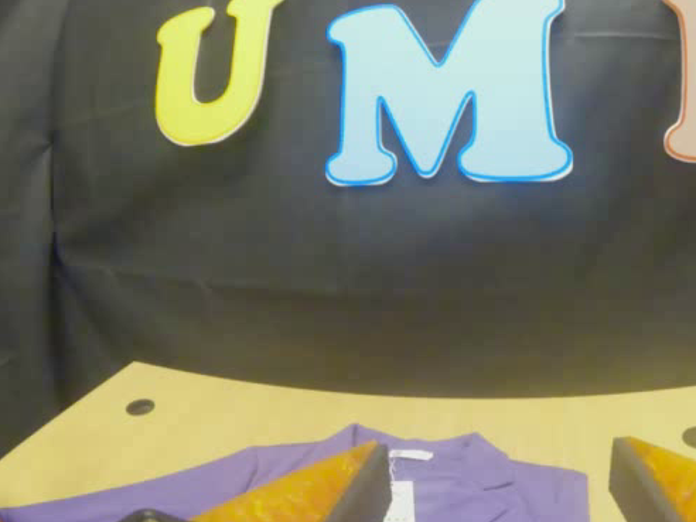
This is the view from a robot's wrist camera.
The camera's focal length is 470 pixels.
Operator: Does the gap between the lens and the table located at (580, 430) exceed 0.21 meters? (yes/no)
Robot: yes
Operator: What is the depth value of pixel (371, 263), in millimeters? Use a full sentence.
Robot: In this image, the depth of pixel (371, 263) is roughly 642 millimeters.
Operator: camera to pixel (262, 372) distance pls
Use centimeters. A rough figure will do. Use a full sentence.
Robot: Relative to the camera, pixel (262, 372) sits at a depth of 77 centimeters.
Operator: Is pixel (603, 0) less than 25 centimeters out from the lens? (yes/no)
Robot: no
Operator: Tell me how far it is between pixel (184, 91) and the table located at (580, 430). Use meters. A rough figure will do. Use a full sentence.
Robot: The straight-line distance between pixel (184, 91) and the table located at (580, 430) is 0.84 meters.
